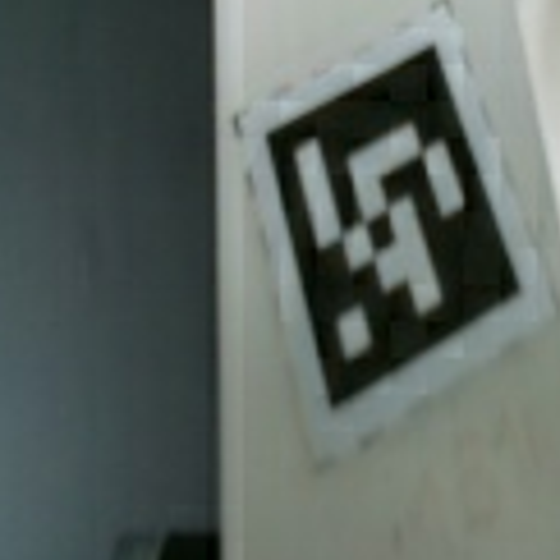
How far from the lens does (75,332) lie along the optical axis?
0.651 ft

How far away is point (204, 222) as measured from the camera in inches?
7.57

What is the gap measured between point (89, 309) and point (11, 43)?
0.043m

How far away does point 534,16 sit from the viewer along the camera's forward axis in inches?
6.89

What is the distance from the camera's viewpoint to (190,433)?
19.8cm

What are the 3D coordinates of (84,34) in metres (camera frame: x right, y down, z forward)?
(-0.049, -0.035, 0.190)

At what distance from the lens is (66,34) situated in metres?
0.191

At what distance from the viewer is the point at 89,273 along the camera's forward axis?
0.196 metres

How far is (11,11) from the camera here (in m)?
0.192

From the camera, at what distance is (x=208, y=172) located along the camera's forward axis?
191 mm

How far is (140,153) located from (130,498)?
0.052 metres

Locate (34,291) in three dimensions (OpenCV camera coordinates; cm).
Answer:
(-6.4, 0.1, 19.9)

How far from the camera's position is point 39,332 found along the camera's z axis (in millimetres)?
200

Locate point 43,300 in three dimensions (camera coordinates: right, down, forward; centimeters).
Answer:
(-6.1, 0.3, 19.9)

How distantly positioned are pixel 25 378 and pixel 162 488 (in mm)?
40

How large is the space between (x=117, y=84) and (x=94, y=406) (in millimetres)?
48
